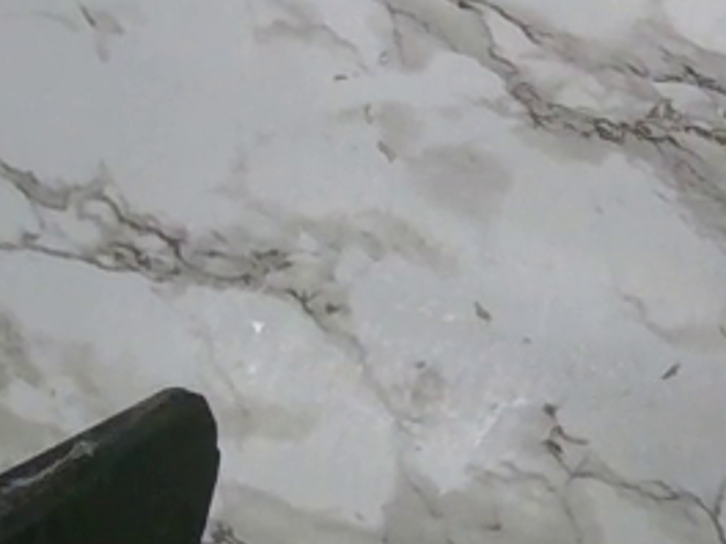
Can you tell how far the surface at [372, 26] is from the camera? Measure in mm. Answer: 356
Compute the norm of the vector from the surface at [578, 383] to the surface at [372, 26]. Measure in mm. Answer: 121
What's the distance between the surface at [405, 265] and the surface at [53, 94]? Measure in mm. Answer: 110
